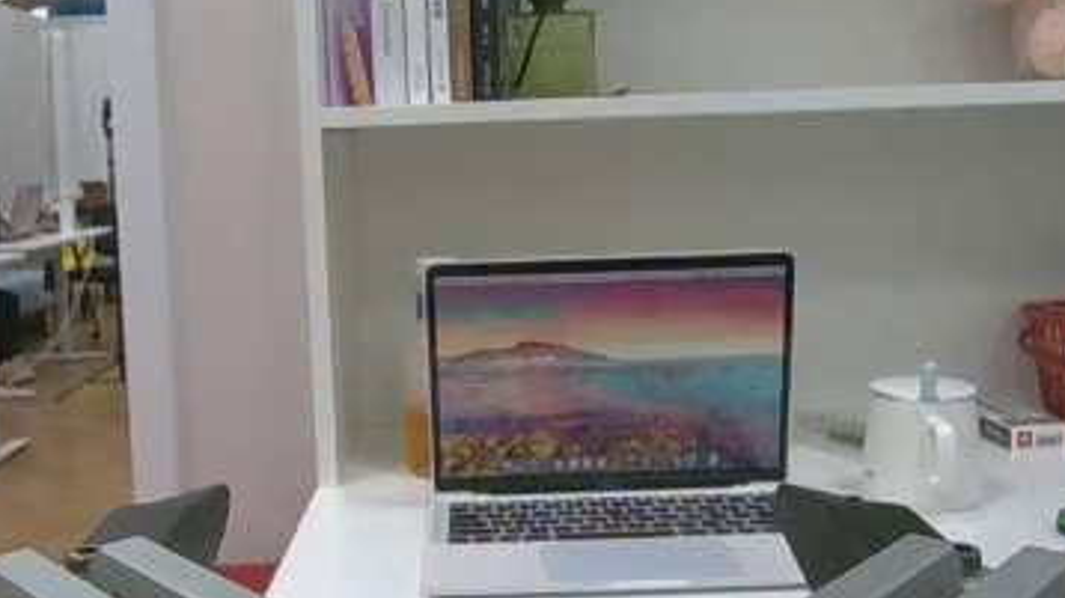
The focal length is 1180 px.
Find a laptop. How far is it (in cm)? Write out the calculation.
Position in the image: (608, 394)
Edge pixels: (431, 430), (788, 419)
Size in pixels = √((788 − 431)² + (430 − 419)²) = 357 px
Actual size ≈ 29.8 cm
Depth = focal length × actual size / size in pixels = 1180 × 29.8 / 357 = 98.5 cm
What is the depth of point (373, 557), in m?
0.881
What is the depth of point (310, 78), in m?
1.039
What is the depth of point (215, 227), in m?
1.308
